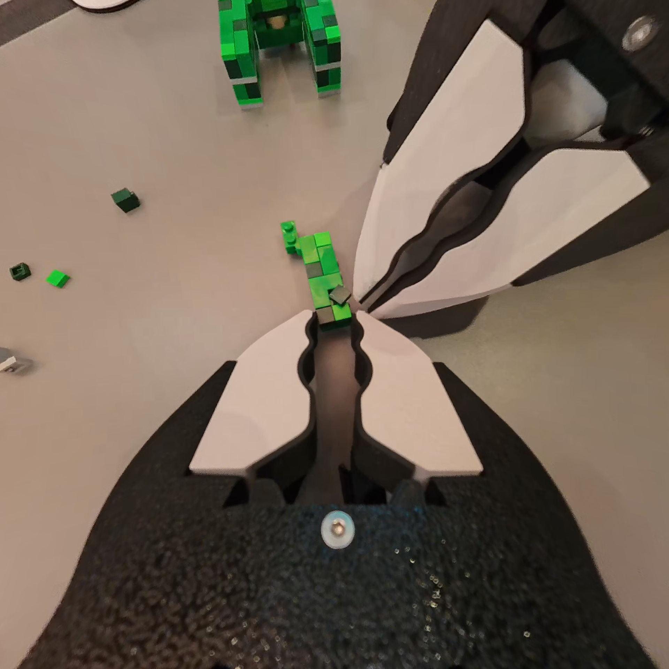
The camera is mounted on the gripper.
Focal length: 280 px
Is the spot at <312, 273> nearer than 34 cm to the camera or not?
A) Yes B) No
A
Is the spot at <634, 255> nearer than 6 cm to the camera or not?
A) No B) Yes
A
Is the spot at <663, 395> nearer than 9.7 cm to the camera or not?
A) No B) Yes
A
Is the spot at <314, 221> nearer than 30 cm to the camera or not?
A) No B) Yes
B
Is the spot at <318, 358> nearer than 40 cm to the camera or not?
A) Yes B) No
A
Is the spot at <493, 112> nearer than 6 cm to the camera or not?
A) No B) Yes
A
